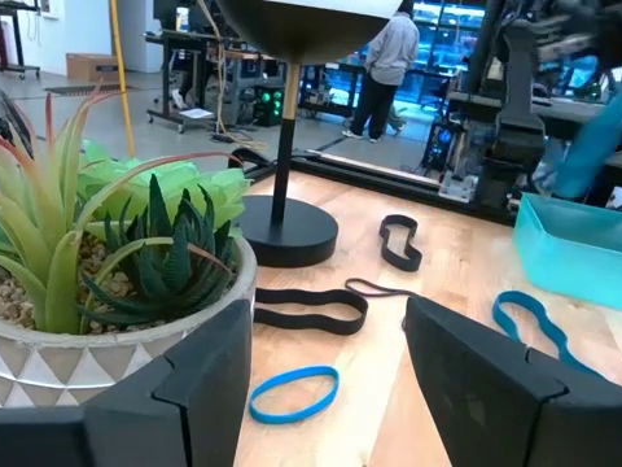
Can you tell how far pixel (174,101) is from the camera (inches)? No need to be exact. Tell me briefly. Maybe 173 inches.
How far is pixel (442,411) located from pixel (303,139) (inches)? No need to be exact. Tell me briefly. Close to 156 inches.
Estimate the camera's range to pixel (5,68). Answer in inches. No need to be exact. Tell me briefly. Estimated at 161 inches.
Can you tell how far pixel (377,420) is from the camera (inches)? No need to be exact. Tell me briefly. Roughly 11 inches from the viewpoint.
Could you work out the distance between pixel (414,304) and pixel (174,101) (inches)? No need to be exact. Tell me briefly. approx 188 inches
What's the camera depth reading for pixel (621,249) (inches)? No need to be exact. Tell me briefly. Roughly 24 inches.
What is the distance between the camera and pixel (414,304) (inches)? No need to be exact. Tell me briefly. 4 inches or so.
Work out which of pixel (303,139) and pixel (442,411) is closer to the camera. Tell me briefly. Closer: pixel (442,411)
